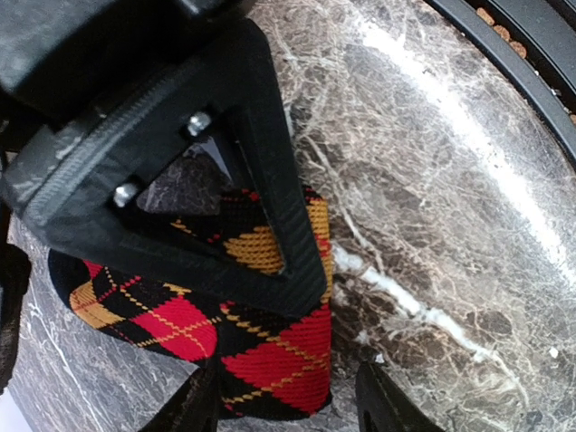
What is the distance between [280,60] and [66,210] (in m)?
0.091

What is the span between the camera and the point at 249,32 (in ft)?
0.197

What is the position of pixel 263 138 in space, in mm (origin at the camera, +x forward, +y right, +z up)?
(71, -6, 18)

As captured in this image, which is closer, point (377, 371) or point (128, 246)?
point (128, 246)

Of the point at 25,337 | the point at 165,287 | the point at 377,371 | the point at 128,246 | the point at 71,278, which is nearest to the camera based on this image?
the point at 128,246

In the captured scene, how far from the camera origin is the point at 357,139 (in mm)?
101

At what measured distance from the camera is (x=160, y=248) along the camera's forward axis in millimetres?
64

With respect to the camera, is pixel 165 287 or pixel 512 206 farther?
pixel 165 287

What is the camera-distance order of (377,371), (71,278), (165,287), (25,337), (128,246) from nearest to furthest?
(128,246), (377,371), (165,287), (71,278), (25,337)

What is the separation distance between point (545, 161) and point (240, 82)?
9.8 centimetres

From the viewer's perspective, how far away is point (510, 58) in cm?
7.8

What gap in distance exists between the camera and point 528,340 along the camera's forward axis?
8.4 centimetres

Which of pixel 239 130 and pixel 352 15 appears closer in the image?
pixel 239 130

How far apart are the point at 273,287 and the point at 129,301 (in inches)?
3.50

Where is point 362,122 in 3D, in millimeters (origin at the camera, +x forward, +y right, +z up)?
(100, 25, 31)

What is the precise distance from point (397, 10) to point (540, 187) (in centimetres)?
7.9

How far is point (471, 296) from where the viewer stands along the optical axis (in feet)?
0.301

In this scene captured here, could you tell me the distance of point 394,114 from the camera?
0.096m

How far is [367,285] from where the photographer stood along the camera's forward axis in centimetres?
10.5

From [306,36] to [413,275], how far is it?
0.094 m

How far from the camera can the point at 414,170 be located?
0.096m

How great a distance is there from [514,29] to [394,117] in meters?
0.060

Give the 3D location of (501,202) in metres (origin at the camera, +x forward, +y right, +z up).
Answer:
(0.086, 0.070, 0.004)
